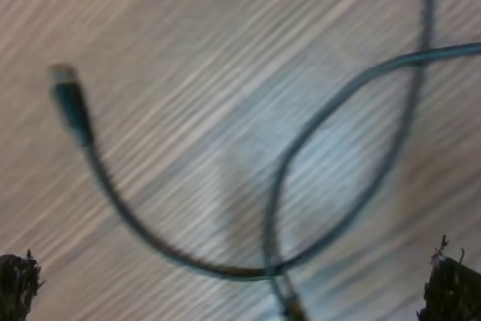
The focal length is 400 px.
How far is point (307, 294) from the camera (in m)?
0.182
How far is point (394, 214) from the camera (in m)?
0.174
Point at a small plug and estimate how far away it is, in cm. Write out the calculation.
Location: (67, 88)
Endpoints: (60, 64), (81, 145)
Apparent size = √((81 − 60)² + (145 − 64)²) = 84 px
Physical size ≈ 4.9 cm
Distance from the camera = focal length × physical size ÷ apparent size = 400 × 4.9 ÷ 84 = 23.3 cm
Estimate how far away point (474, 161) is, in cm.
16.6
